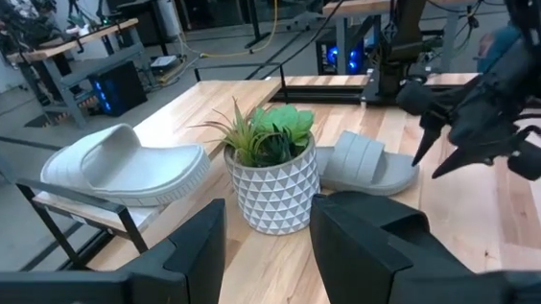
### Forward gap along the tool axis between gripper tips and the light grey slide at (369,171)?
Around 34.9 cm to go.

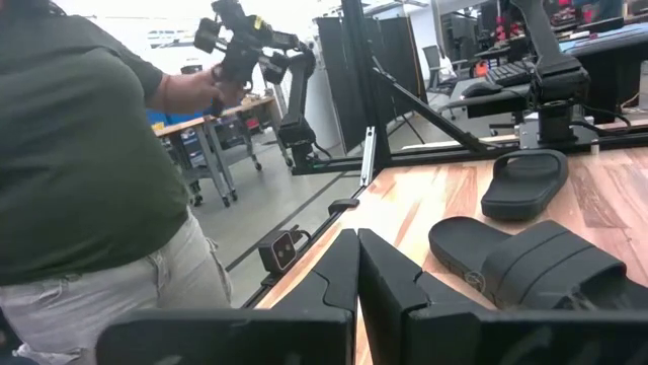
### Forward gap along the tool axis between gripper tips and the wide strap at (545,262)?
Around 14.7 cm to go.

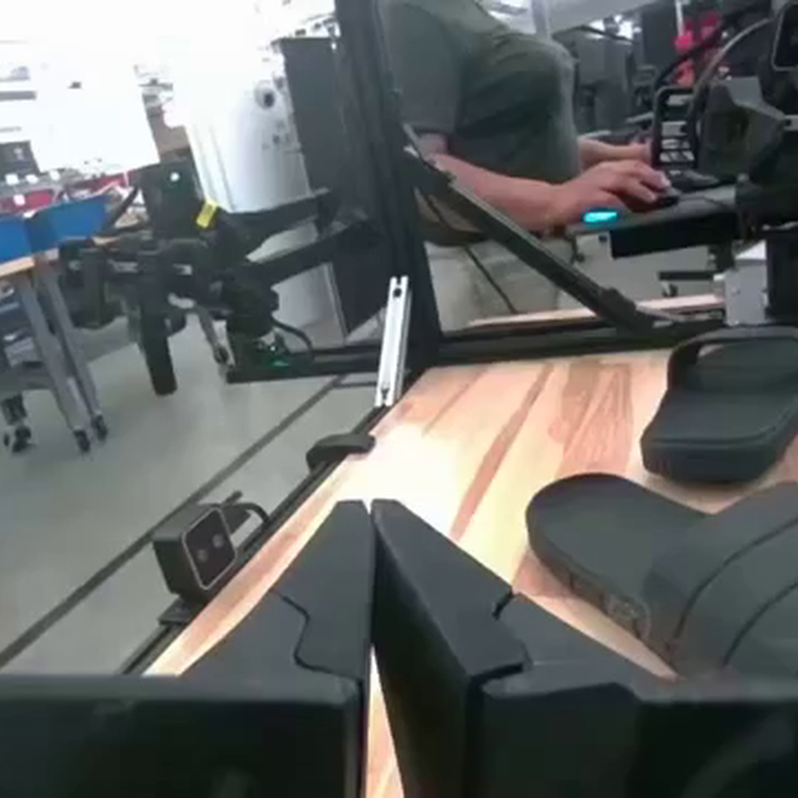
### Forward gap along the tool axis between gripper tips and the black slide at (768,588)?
Around 14.2 cm to go.

